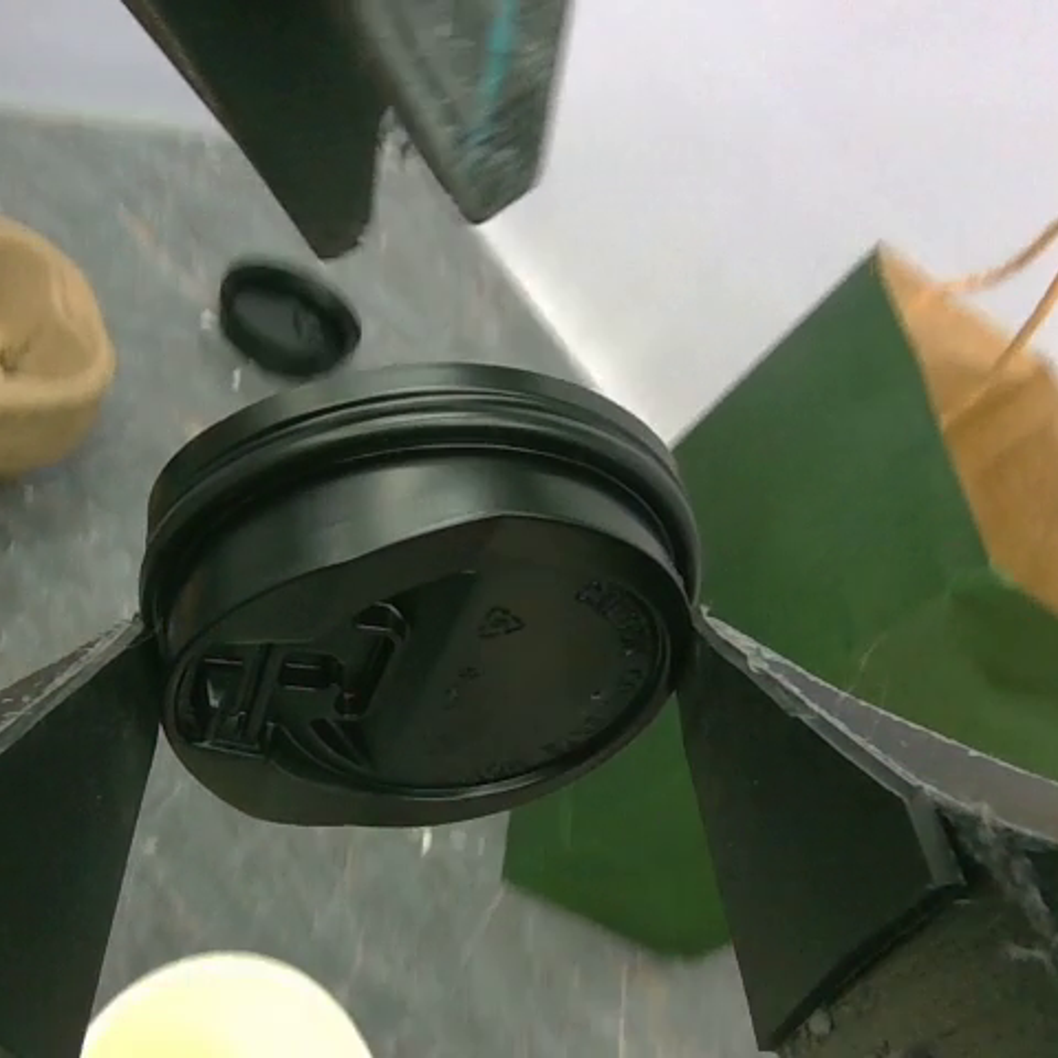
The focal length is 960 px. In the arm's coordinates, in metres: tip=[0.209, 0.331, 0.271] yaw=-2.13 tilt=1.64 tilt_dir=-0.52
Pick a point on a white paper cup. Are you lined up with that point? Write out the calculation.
White paper cup: at (228, 1003)
Where the gripper would land if lowered vertically: (417, 639)
Error right in the image ≈ 0.029 m (as if seen from straight overhead; perspective puts the point's pixel left of the landing spot)
Error up in the image ≈ -0.008 m
Image right, in the arm's axes = (cos(yaw), sin(yaw)) = (cos(-2.13), sin(-2.13)) = (-0.531, -0.848)
Image up, in the arm's axes = (-sin(yaw), cos(yaw)) = (0.848, -0.531)
Move = error right × image right + error up × image up = 0.029 × (-0.531, -0.848) + (-0.008) × (0.848, -0.531) = (-0.022, -0.020) m
Goal = tip + move = (0.209, 0.331) + (-0.022, -0.020) = (0.187, 0.311) m
Distance to move = √((-0.022)² + (-0.020)²) = 0.030 m
Lined up (within 0.02 m)? 0.030 ≥ 0.02, so no
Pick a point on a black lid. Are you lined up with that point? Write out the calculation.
Black lid: at (422, 563)
Where the gripper would land if lowered vertically: (417, 639)
Error right in the image ≈ -0.017 m
Error up in the image ≈ -0.015 m (as if seen from straight overhead; perspective puts the point's pixel above the landing spot)
Image right, in the arm's axes = (cos(yaw), sin(yaw)) = (cos(-2.13), sin(-2.13)) = (-0.531, -0.848)
Image up, in the arm's axes = (-sin(yaw), cos(yaw)) = (0.848, -0.531)
Move = error right × image right + error up × image up = -0.017 × (-0.531, -0.848) + (-0.015) × (0.848, -0.531) = (-0.004, 0.022) m
Goal = tip + move = (0.209, 0.331) + (-0.004, 0.022) = (0.205, 0.353) m
Distance to move = √((-0.004)² + 0.022²) = 0.022 m
Lined up (within 0.02 m)? 0.022 ≥ 0.02, so no
